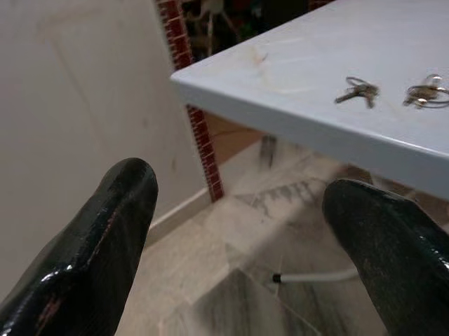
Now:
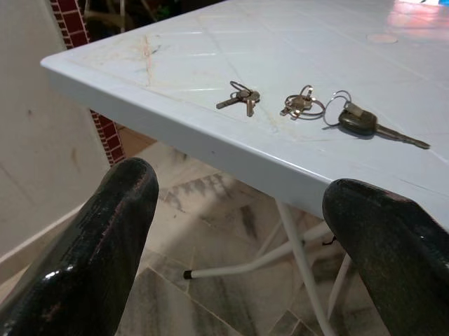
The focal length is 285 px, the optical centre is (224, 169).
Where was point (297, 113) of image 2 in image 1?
[423, 102]
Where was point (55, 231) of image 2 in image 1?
[157, 228]
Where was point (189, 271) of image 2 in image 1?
[278, 275]
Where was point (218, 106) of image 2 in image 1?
[337, 101]
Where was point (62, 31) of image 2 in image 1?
[173, 53]
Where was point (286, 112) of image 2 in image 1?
[410, 102]
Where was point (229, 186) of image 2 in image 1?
[316, 194]
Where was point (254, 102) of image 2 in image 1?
[372, 95]
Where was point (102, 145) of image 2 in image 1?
[198, 151]
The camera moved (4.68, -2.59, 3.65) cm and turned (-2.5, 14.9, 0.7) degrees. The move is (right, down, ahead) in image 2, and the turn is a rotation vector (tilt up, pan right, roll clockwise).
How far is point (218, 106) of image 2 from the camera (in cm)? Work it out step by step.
Match in image 1: (337, 101)
Lens distortion: small
Without the rotation = (337, 101) rotated by (2.5, -14.9, -0.7) degrees = (258, 92)
Parallax in x = 258 - 218 = 40 px
Pixels from centre = 258 - 224 = 34 px
Depth = (focal length · move right - pixels from centre · move ahead) / parallax = (285 · 4.68 - 34 · 3.65) / 40 = (1333.8 - 124.1) / 40 = 1209.7 / 40 = 30.2 cm
